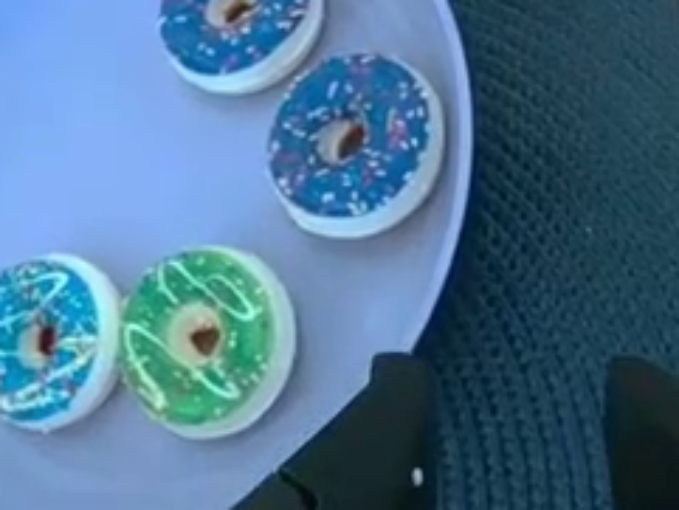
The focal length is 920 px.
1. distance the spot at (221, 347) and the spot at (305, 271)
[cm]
Approx. 3.0 cm.
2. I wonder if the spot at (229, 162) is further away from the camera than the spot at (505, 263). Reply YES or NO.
YES.
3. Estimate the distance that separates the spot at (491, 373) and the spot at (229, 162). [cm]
Approx. 9.7 cm.
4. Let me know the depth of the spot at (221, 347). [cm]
Approx. 23.6 cm.
